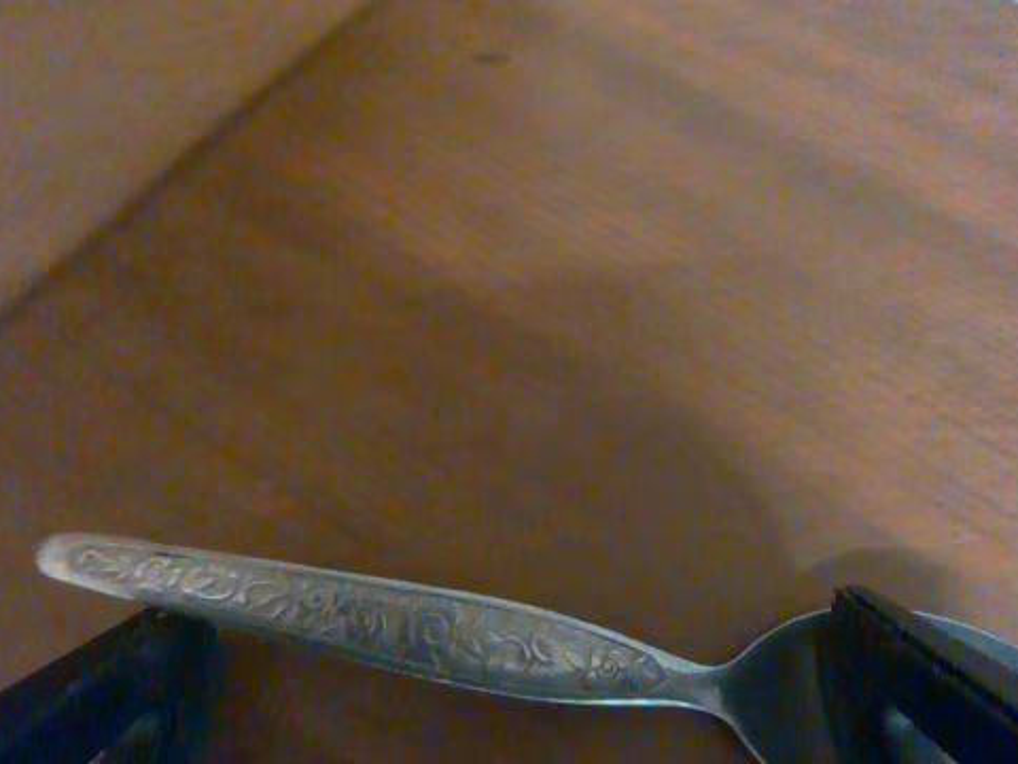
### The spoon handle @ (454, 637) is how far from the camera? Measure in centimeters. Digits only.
9.9

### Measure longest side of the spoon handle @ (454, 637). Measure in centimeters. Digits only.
10.0

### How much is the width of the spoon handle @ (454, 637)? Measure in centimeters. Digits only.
1.1

